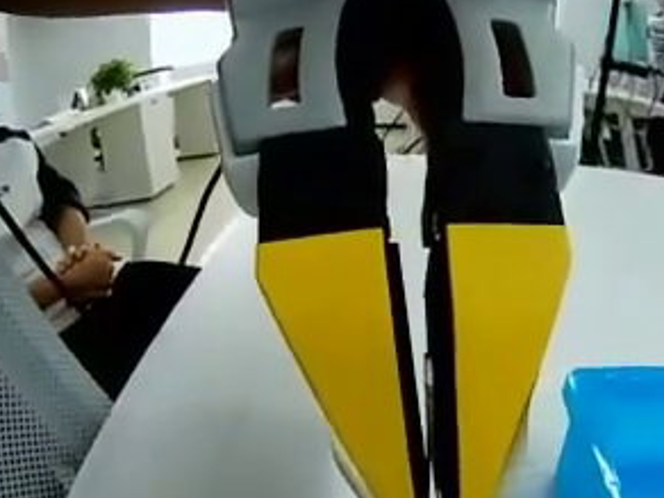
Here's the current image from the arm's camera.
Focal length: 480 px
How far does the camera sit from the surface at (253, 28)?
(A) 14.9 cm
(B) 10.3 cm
B
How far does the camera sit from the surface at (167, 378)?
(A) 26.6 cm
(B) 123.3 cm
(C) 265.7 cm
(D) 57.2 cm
A
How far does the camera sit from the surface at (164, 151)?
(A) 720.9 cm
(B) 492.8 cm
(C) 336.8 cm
C
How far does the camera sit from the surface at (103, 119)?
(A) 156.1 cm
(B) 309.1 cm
B
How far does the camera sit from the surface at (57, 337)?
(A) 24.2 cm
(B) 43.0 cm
A
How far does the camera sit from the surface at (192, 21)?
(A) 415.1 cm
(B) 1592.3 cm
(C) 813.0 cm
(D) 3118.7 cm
A
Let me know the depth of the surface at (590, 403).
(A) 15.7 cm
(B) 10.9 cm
A
